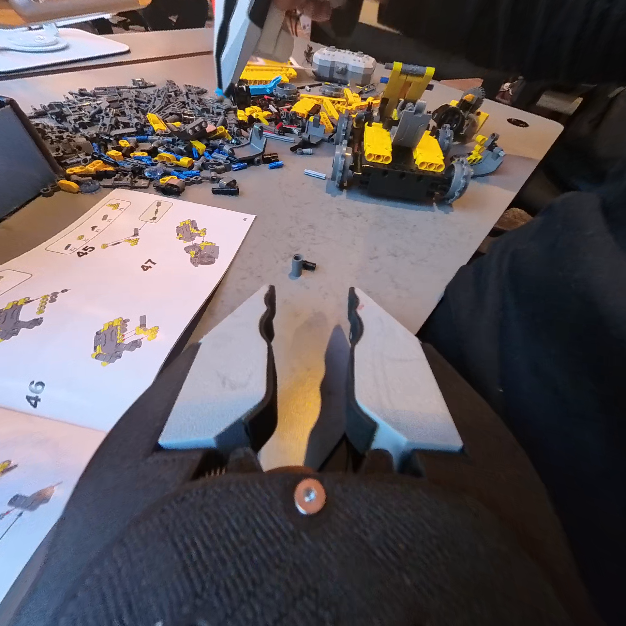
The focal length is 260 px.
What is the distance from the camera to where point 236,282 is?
184 mm

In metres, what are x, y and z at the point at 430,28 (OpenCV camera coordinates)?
(0.107, -0.259, 0.240)

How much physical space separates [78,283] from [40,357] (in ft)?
0.17

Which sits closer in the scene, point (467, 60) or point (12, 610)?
point (12, 610)

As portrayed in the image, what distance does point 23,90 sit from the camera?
325mm

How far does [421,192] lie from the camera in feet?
0.82

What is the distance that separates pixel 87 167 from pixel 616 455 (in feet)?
1.25

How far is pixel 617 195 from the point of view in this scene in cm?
13.9

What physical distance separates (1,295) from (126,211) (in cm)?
10.2

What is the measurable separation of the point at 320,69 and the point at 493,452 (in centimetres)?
58.9

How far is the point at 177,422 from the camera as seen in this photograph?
0.220 ft

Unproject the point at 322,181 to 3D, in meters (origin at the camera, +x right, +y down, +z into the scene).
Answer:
(0.010, -0.137, 0.273)

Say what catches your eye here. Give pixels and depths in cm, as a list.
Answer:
- grey table (338, 230): 22.9 cm
- black pin (302, 266): 19.6 cm
- open instruction booklet (101, 305): 15.2 cm
- dark box (17, 152): 19.4 cm

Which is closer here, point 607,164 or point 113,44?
point 113,44

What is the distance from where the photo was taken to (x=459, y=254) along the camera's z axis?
0.23 meters

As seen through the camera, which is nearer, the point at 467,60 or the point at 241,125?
the point at 467,60

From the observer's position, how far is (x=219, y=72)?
0.26 meters

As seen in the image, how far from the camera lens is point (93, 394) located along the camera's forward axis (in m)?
0.12
